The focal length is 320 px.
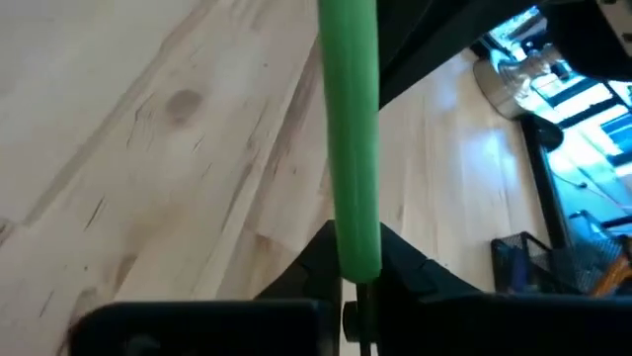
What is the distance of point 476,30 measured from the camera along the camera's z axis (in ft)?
0.386

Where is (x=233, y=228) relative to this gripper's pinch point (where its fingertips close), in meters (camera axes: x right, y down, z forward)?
(-0.064, 0.011, 0.084)

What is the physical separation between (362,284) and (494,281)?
0.308m

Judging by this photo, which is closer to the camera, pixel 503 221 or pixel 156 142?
pixel 156 142

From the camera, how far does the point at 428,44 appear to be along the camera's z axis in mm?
118

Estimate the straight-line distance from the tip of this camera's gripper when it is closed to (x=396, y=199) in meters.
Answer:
0.189

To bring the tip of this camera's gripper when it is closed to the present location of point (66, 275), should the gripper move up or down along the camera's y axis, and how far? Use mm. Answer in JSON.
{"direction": "down", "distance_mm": 24}

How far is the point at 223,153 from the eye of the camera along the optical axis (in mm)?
210

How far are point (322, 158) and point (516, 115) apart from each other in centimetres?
44.2

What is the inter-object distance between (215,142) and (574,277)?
36.3cm

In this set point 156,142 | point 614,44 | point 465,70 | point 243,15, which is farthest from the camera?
point 465,70

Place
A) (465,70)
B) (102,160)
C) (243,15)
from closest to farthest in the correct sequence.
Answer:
1. (102,160)
2. (243,15)
3. (465,70)

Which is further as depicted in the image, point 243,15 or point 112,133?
point 243,15

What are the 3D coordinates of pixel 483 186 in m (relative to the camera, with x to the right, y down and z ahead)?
(0.197, 0.008, 0.395)

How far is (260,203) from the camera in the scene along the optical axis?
8.28 inches

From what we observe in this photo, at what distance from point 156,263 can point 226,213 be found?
47 millimetres

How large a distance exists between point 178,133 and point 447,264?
0.248 metres

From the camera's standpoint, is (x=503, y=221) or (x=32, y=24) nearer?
(x=32, y=24)

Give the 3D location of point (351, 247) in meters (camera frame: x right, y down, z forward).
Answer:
(0.006, 0.014, 0.067)

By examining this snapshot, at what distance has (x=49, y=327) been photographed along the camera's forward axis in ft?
0.431

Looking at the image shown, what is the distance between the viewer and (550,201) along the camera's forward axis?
1.540ft

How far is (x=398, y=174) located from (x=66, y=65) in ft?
0.841

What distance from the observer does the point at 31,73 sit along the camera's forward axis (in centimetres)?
16.5

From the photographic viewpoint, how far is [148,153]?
0.182 metres

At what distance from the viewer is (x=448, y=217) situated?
325 millimetres

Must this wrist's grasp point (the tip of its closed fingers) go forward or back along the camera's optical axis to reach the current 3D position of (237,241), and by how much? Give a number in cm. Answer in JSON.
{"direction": "forward", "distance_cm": 8.2}

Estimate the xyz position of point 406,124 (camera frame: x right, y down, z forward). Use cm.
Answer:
(9.1, -6.1, 35.1)
